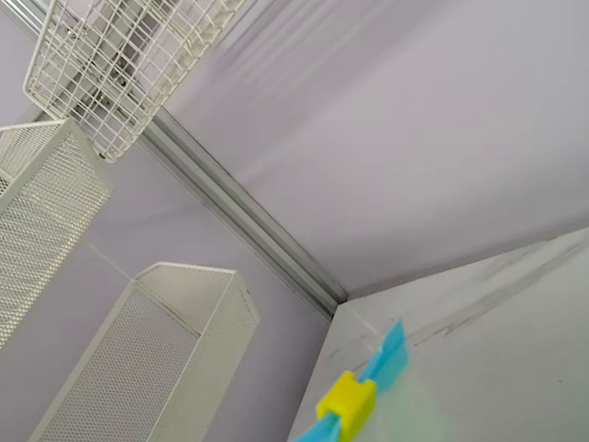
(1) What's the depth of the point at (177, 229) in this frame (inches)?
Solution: 23.6 inches
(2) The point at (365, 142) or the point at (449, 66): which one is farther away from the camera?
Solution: The point at (365, 142)
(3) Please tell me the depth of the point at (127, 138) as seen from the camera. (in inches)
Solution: 14.9 inches
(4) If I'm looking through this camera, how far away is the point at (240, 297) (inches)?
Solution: 17.1 inches
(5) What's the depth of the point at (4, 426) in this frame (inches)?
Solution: 16.1 inches
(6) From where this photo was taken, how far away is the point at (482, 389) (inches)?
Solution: 16.5 inches
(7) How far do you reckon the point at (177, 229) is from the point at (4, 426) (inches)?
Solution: 10.6 inches
